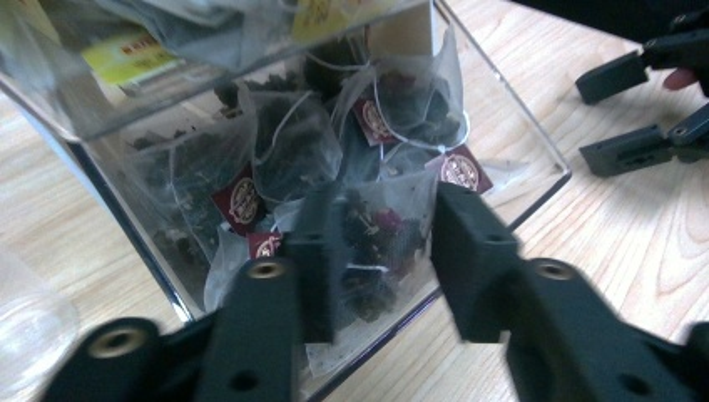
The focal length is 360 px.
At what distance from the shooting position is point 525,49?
12.79 inches

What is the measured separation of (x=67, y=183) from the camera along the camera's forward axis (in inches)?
9.52

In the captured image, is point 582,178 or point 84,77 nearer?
point 84,77

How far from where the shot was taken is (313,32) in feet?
0.262

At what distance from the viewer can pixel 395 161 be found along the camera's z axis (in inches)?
5.22

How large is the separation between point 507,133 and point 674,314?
5.60 inches

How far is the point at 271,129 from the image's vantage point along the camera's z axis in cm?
12.9

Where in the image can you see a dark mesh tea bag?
[375, 226]

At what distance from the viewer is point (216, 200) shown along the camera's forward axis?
0.388 feet

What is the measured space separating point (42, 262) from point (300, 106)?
0.184 m

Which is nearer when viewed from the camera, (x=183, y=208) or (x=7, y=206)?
(x=183, y=208)

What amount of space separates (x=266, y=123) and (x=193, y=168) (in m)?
0.029

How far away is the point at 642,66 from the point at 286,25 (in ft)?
0.924

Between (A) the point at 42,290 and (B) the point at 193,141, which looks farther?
(A) the point at 42,290

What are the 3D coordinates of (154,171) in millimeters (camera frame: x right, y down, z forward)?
(-65, -10, 117)

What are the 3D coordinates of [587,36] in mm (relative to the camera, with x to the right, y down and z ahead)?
(220, -156, 339)

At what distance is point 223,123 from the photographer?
12.7 centimetres

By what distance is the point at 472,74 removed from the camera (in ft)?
1.006
